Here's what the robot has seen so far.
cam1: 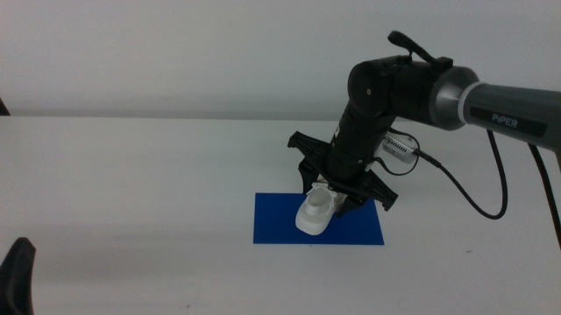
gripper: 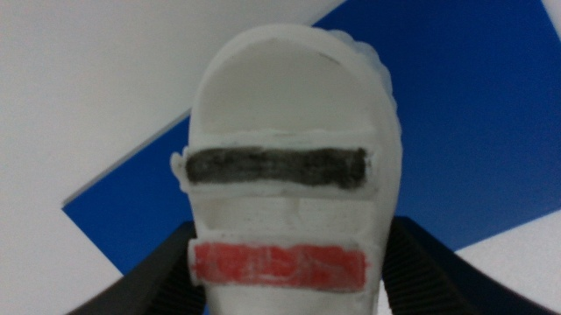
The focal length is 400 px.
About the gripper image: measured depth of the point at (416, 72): 13.7 centimetres
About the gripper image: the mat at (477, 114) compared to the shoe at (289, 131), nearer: the shoe
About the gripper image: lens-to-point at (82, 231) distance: 18.8 centimetres
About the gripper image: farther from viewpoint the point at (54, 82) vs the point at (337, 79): the point at (54, 82)
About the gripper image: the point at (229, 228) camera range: 9.2 centimetres
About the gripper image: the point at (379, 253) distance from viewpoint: 9.5 centimetres
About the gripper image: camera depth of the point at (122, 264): 19.0 centimetres
